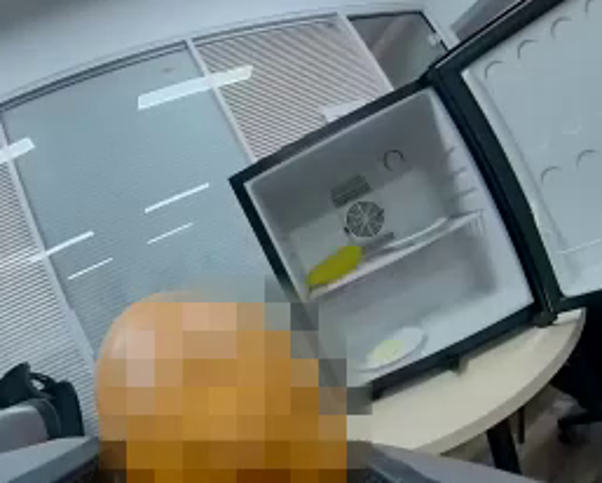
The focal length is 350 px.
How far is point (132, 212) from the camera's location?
1.460m

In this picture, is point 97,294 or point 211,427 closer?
point 211,427

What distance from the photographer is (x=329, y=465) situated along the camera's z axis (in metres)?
0.075

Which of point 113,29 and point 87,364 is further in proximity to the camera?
point 113,29

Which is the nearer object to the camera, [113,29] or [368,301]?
[368,301]

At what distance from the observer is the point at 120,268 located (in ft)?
4.527

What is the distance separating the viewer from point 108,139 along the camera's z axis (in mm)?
1505

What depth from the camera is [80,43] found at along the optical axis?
1.552m

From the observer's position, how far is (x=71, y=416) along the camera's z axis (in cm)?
92.4

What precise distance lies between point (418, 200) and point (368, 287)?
0.730 ft

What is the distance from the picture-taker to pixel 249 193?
0.620m

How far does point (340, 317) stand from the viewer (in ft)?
2.641

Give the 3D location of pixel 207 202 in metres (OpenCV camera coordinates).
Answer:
(-0.430, -0.185, 1.602)

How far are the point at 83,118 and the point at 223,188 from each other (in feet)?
2.580

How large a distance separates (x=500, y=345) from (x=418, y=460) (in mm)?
627

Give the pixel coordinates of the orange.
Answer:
[221, 434]

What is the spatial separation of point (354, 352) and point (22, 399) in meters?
1.133

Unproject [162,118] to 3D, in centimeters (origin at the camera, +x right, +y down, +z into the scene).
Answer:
(-66.5, -62.6, 163.3)
